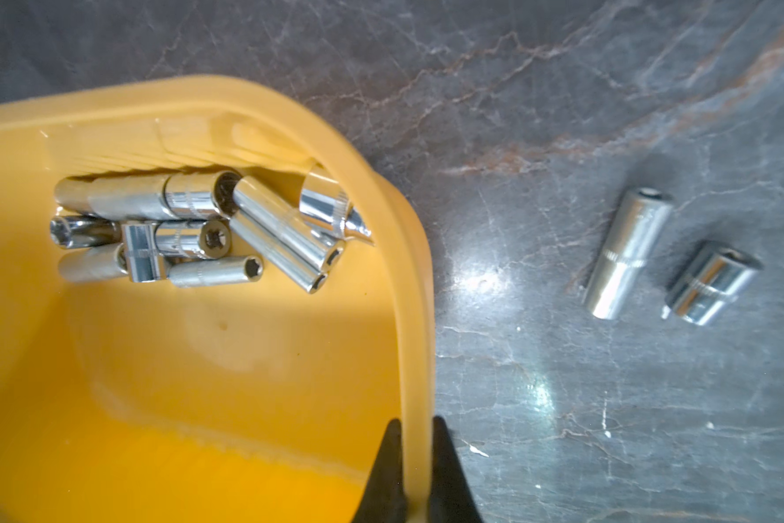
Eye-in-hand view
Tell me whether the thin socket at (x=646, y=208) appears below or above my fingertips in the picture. Above.
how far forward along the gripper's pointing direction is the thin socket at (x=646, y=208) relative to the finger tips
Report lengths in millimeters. 35 millimeters.
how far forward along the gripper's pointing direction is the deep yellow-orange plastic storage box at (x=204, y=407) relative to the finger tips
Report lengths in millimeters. 57 millimeters.
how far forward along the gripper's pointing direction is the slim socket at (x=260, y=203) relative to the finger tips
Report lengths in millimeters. 56 millimeters.
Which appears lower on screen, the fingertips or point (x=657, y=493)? Point (x=657, y=493).
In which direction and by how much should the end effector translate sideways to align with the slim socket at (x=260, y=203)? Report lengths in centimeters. Left: 6.4 centimeters.
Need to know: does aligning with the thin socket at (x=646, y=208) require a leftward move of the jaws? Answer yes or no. No.
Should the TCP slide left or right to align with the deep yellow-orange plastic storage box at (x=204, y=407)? Left.
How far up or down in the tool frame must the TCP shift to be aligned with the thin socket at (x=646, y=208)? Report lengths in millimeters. Up: 59 millimeters.
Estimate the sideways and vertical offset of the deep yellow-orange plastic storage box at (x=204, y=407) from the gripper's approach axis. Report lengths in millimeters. Left: 125 millimeters, down: 60 millimeters.
